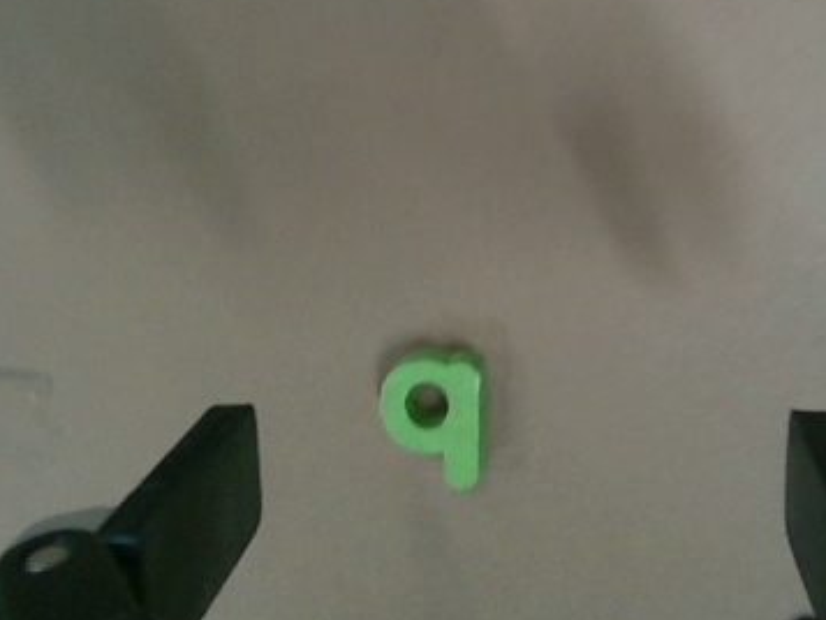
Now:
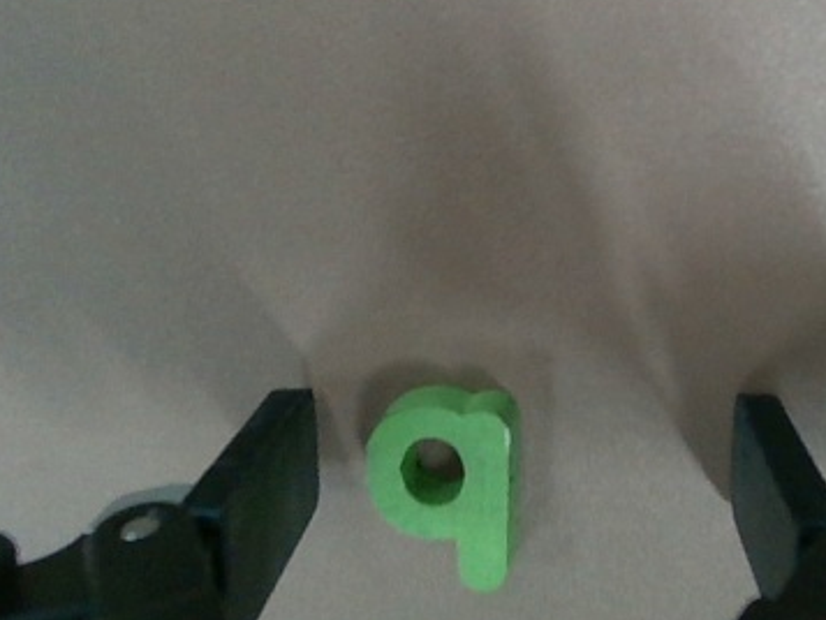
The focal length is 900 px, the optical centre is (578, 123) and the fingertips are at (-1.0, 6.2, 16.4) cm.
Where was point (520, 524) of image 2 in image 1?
[489, 440]
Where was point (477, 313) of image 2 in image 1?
[457, 296]
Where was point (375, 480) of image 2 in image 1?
[387, 412]
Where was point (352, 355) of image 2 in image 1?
[370, 326]
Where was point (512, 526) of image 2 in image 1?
[482, 442]
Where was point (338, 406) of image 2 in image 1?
[360, 363]
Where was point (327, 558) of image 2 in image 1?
[353, 471]
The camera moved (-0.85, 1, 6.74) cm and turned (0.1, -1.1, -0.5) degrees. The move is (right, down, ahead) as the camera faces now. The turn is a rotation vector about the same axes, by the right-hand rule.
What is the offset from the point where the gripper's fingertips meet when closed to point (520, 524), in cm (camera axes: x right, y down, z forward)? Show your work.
Match in image 1: (489, 440)
Lens distortion: small
With the camera's turn undone = (489, 440) rotated by (-0.1, 1.1, 0.5) degrees = (504, 441)
Parallax in y = 441 - 524 = -83 px
Pixels from centre = 441 - 123 = 318 px
Depth = (focal length × move down - pixels from centre × move ahead) / parallax = (900 × 1 - 318 × 6.74) / (-83) = (900 - 2143.32) / (-83) = -1243.32 / (-83) = 15.0 cm
Right of the camera = (x - centre x) × depth / focal length = (520 - 578) × 15.0 / 900 = -1.0 cm
Down from the camera = (y - centre y) × depth / focal length = (524 - 123) × 15.0 / 900 = 6.7 cm
Offset = (right, down, depth) - fingertips = (-1.0, 6.7, 15.0) - (-1.0, 6.2, 16.4) = (0.0, 0.5, -1.4) cm
Is that point where the fingertips would close? yes
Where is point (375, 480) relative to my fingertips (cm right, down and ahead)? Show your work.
Match in image 1: (387, 412)
Lens distortion: small
With the camera's turn undone = (387, 412) rotated by (-0.1, 1.1, 0.5) degrees = (402, 411)
Parallax in y = 411 - 480 = -69 px
Pixels from centre = 411 - 123 = 288 px
Depth = (focal length × move down - pixels from centre × move ahead) / parallax = (900 × 1 - 288 × 6.74) / (-69) = (900 - 1941.12) / (-69) = -1041.12 / (-69) = 15.1 cm
Right of the camera = (x - centre x) × depth / focal length = (375 - 578) × 15.1 / 900 = -3.4 cm
Down from the camera = (y - centre y) × depth / focal length = (480 - 123) × 15.1 / 900 = 6.0 cm
Offset = (right, down, depth) - fingertips = (-3.4, 6.0, 15.1) - (-1.0, 6.2, 16.4) = (-2.4, -0.2, -1.3) cm
Is that point where the fingertips would close? maybe
